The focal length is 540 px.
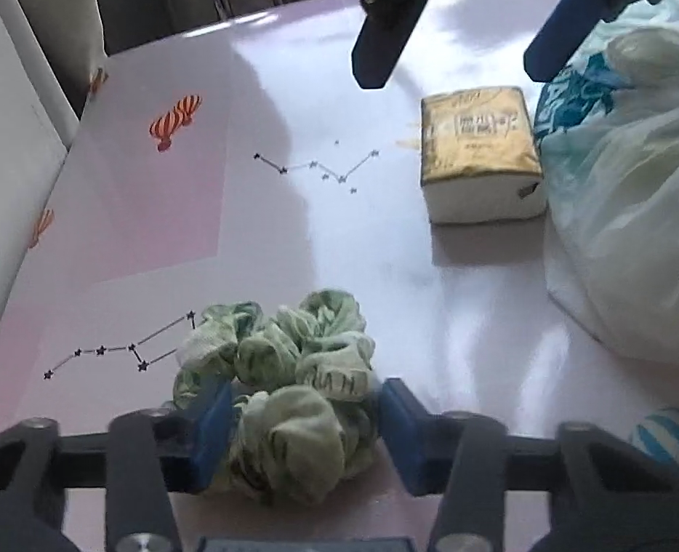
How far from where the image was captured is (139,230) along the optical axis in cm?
31.3

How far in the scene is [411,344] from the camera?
225mm

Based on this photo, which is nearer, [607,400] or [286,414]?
[286,414]

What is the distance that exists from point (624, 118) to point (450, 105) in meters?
0.11

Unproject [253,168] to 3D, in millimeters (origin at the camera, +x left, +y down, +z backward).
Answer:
(53, -67, -332)

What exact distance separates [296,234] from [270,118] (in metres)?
0.12

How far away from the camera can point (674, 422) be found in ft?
0.54

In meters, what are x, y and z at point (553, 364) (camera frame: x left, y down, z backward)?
(-0.083, 0.034, -0.197)

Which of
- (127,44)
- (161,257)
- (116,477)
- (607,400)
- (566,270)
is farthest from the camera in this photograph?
(127,44)

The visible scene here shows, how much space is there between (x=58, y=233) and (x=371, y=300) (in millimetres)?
220

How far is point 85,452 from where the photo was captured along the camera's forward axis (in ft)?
0.29

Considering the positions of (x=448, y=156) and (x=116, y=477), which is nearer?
(x=116, y=477)

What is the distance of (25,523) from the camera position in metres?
0.06

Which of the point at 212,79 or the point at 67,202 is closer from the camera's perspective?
the point at 67,202

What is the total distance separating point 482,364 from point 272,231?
0.14 meters

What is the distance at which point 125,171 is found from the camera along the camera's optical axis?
0.36 meters

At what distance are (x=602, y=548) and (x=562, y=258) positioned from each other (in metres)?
0.18

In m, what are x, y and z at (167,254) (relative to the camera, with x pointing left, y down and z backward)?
(0.095, -0.012, -0.294)

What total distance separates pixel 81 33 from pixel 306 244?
0.34 metres

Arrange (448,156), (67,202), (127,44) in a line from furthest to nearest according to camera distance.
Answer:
(127,44)
(67,202)
(448,156)

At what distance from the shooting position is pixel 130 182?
1.152 ft

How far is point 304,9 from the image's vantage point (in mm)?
493

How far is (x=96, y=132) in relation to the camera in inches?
16.16
